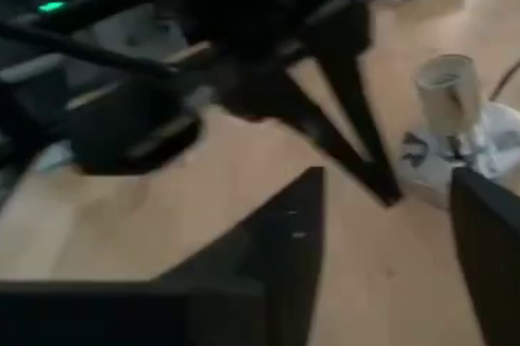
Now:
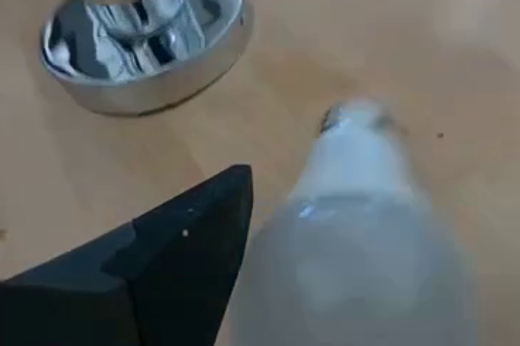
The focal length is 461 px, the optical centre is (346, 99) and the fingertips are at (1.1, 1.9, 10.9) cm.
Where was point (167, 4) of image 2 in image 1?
[479, 136]
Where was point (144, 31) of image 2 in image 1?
[462, 154]
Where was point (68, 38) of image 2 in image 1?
[409, 156]
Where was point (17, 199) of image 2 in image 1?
[393, 255]
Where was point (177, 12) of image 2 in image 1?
[484, 141]
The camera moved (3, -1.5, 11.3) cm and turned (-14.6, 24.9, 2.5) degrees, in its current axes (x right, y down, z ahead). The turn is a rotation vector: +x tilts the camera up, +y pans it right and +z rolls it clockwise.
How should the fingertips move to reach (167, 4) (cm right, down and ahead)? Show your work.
In image 1: (479, 136)
Lens distortion: small
Without the rotation = (479, 136) rotated by (14.6, -24.9, -2.5) degrees = (273, 15)
Shift in x = 273 - 167 = 106 px
Pixels from centre = 273 - 346 = -73 px
Depth = (focal length * move right - pixels from centre * move ahead) / shift = (461 * 3 - (-73) * 11.3) / 106 = (1383 - (-824.9)) / 106 = 2207.9 / 106 = 20.8 cm
Right of the camera = (x - centre x) * depth / focal length = (167 - 346) * 20.8 / 461 = -8.1 cm
Down from the camera = (y - centre y) * depth / focal length = (4 - 99) * 20.8 / 461 = -4.3 cm
From the fingertips = (right, down, depth) - fingertips = (-8.1, -4.3, 20.8) - (1.1, 1.9, 10.9) = (-9.2, -6.2, 9.9) cm
Between the fingers? no
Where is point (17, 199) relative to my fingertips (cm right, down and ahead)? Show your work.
In image 1: (393, 255)
Lens distortion: small
Without the rotation = (393, 255) rotated by (14.6, -24.9, -2.5) degrees = (193, 137)
Shift in x = 193 - 17 = 176 px
Pixels from centre = 193 - 346 = -153 px
Depth = (focal length * move right - pixels from centre * move ahead) / shift = (461 * 3 - (-153) * 11.3) / 176 = (1383 - (-1728.9)) / 176 = 3111.9 / 176 = 17.7 cm
Right of the camera ~ -12.8 cm
Down from the camera ~ 3.9 cm
From the fingertips = (right, down, depth) - fingertips = (-12.8, 3.9, 17.7) - (1.1, 1.9, 10.9) = (-13.9, 2.0, 6.8) cm
Between the fingers? no
